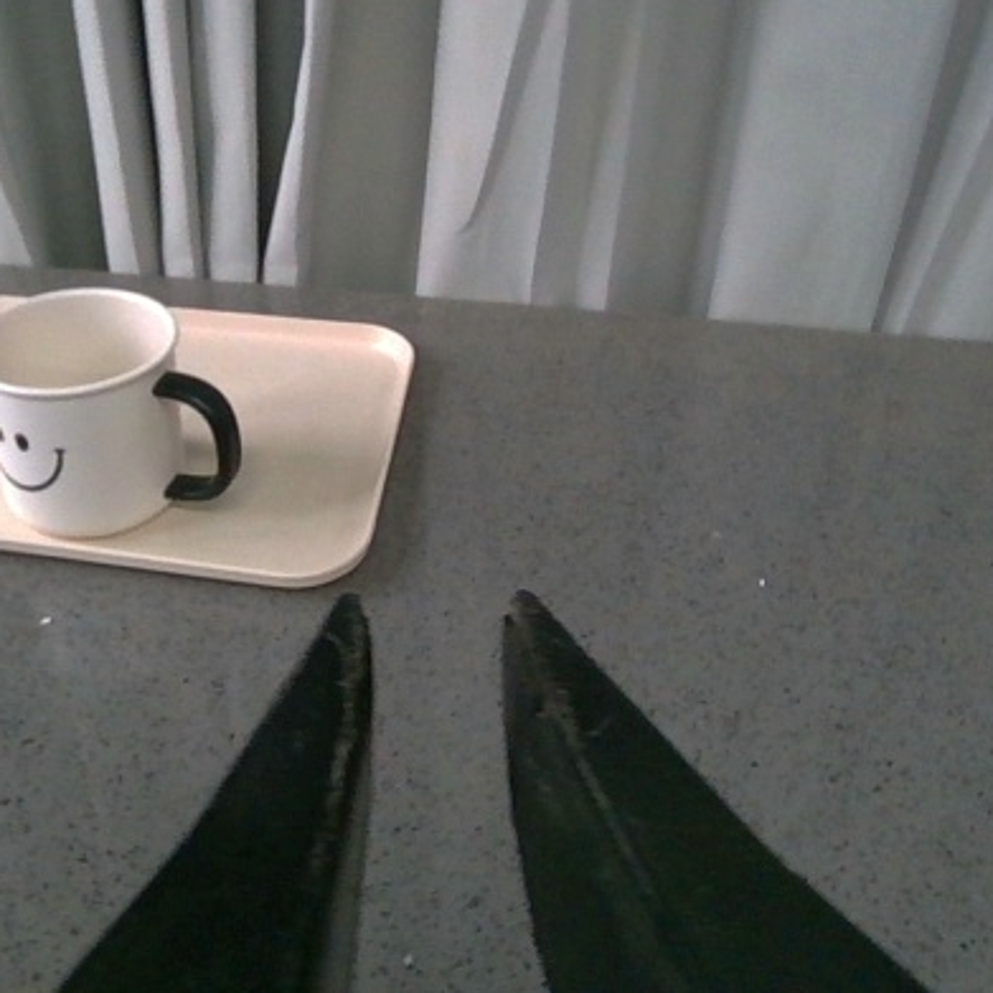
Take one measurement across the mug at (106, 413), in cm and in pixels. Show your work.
Real size ~ 12.0 cm
Endpoints: (70, 291), (139, 522)
Apparent size = sqrt((139 - 70)**2 + (522 - 291)**2) = 241 px
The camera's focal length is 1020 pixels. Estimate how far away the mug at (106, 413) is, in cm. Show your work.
Depth = focal length * real size / apparent size = 1020 * 12.0 / 241 = 50.8 cm
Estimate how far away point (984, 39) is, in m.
0.517
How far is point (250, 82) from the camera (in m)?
0.622
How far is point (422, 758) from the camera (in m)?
0.367
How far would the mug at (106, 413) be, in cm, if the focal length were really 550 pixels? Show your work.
Depth = focal length * real size / apparent size = 550 * 12.0 / 241 = 27.4 cm
